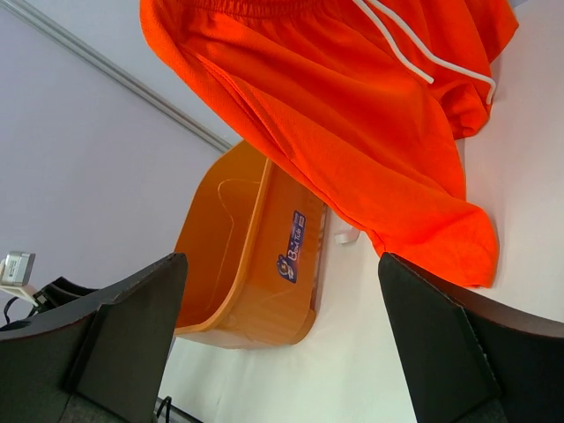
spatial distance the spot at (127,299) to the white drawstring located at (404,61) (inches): 14.9
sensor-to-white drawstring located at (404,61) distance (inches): 14.7
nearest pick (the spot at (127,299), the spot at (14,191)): spot at (127,299)
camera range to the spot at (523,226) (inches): 14.6
